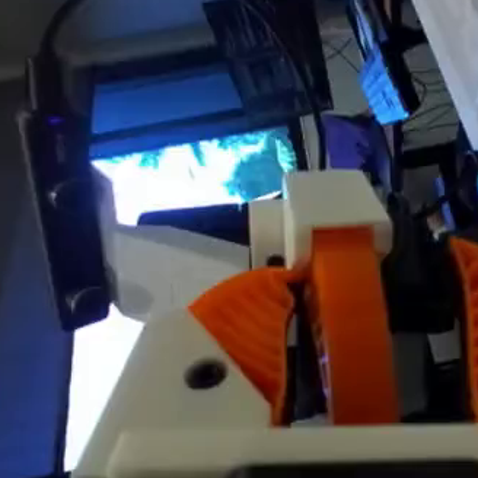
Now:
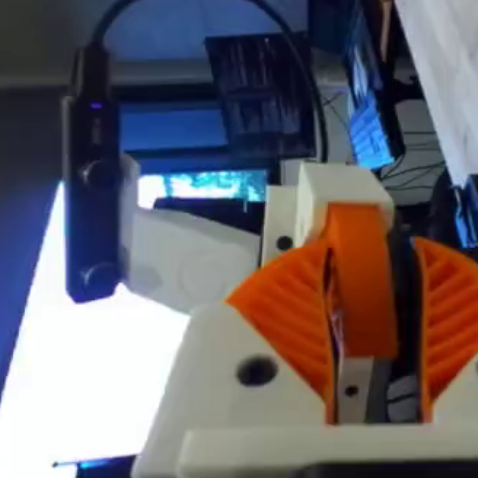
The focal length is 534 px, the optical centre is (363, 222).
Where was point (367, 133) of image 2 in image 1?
[379, 87]
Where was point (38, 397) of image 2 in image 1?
[100, 374]
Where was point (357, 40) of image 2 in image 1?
out of view
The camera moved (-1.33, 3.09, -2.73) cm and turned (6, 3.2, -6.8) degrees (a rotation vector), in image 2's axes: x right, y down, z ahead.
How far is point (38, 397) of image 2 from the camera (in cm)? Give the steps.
Same point in image 1: (100, 374)
Lens distortion: small
Corrected for the turn = (100, 374) rotated by (-6, -3.2, 6.8) degrees = (31, 406)
Shift in y = 406 - 397 = 9 px, too small to triangulate
Depth ≈ 238.1 cm
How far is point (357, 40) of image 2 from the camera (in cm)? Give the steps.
Same point in image 1: out of view, so can't triangulate
Depth ≈ 110.7 cm
